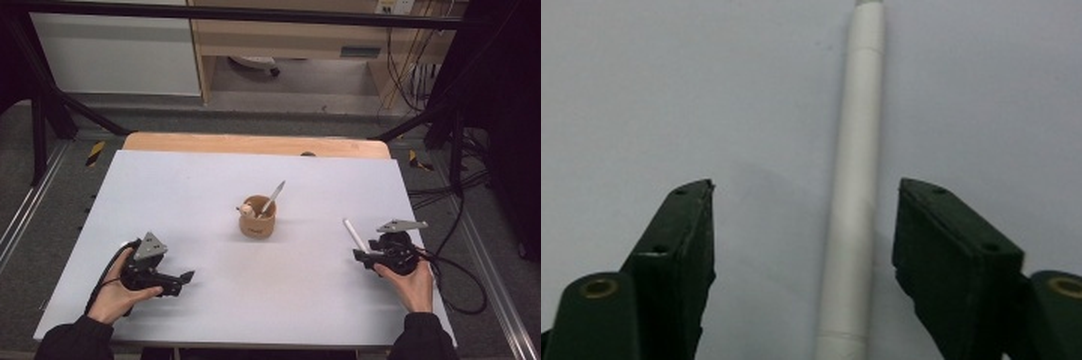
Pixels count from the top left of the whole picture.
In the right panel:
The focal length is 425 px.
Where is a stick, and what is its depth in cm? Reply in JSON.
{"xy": [855, 203], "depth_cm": 12.3}
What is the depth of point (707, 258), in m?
0.091
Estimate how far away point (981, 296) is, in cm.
6.8
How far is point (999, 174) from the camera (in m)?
0.130
